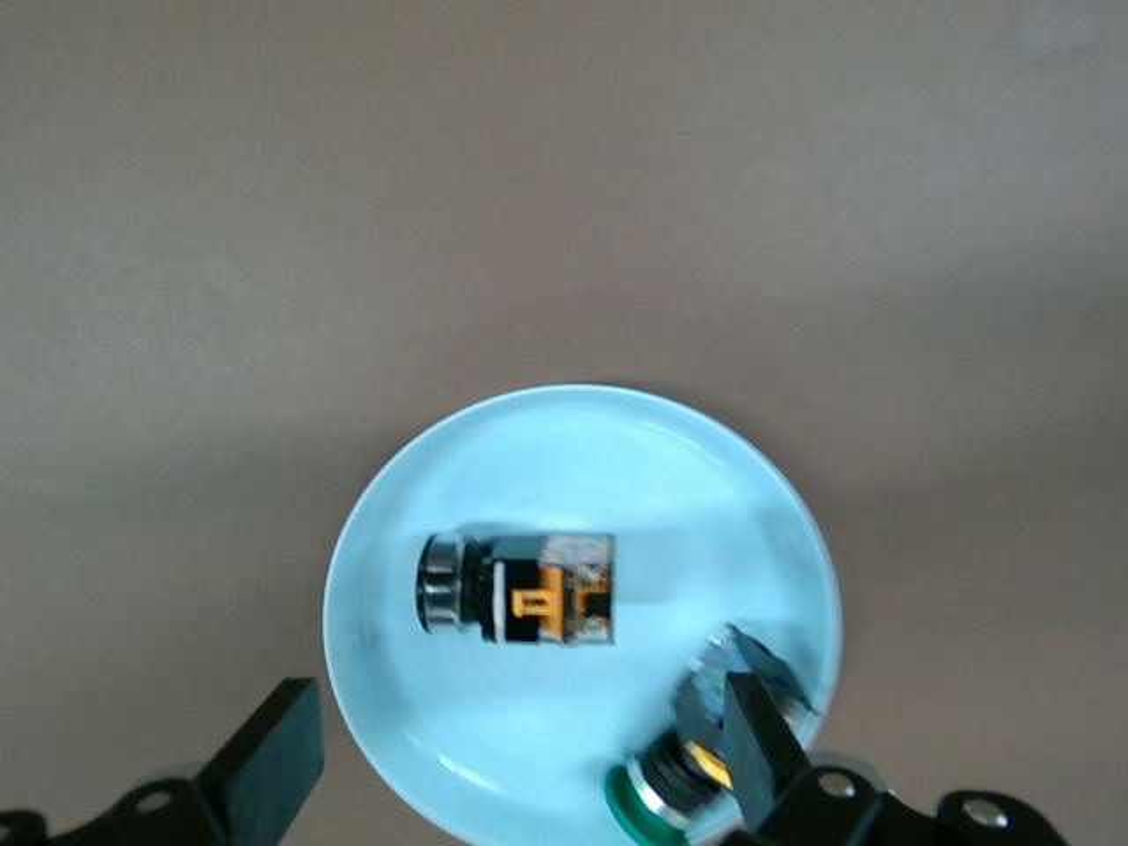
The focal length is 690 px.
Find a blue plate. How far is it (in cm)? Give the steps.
Pixel: (529, 439)
Edges: (323, 615), (841, 615)
Size in the image = 841 - 323 = 518 px
Physical size ~ 18.8 cm
Depth = focal length * physical size / size in the image = 690 * 18.8 / 518 = 25.0 cm
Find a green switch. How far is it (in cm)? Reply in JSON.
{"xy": [681, 785], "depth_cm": 24.2}
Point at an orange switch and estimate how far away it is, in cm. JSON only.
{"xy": [526, 598], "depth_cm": 22.5}
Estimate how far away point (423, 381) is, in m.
0.254
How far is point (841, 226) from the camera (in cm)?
24.0
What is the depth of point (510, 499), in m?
0.256
